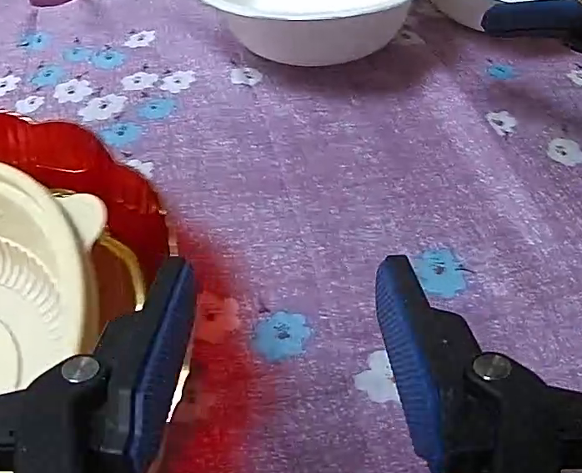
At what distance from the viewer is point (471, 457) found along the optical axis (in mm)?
71

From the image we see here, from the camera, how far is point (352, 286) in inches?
8.08

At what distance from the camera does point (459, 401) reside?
8.0cm

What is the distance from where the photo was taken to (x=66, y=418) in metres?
0.07

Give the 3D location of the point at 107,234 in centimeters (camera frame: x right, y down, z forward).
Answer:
(-6.9, 0.1, 18.6)

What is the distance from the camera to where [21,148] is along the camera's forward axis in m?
0.20

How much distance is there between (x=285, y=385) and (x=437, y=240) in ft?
0.30

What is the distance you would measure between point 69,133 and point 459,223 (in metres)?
0.17

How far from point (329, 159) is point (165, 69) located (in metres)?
0.12

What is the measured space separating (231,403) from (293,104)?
0.522 feet

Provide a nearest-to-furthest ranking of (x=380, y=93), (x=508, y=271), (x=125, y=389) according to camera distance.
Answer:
1. (x=125, y=389)
2. (x=508, y=271)
3. (x=380, y=93)

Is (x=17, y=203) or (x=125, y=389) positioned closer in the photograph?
(x=125, y=389)

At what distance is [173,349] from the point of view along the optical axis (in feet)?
0.33

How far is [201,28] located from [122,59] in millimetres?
56

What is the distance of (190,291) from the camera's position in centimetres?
11.9

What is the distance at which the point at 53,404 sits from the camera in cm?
7.3

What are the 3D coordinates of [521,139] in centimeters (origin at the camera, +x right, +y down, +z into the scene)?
(12.2, -4.7, 24.9)

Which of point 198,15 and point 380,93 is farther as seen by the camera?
point 198,15

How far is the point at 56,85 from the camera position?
0.28 metres

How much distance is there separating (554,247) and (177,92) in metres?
0.21

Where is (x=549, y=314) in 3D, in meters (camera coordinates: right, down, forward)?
(0.106, 0.036, 0.192)

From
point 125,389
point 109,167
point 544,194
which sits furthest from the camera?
point 544,194

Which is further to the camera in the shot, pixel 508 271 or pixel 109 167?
pixel 508 271
